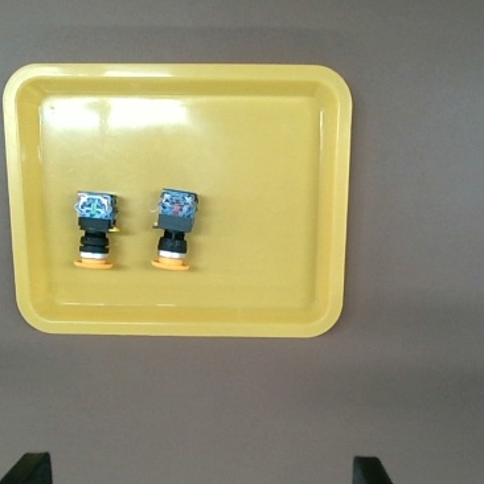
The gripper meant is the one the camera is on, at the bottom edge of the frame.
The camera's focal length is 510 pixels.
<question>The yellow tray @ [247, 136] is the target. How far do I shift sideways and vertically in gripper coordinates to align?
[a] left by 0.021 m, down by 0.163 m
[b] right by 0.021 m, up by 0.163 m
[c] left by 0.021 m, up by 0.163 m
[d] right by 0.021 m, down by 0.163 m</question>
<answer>b</answer>
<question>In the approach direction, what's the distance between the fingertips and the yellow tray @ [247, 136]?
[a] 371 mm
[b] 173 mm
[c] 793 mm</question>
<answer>a</answer>
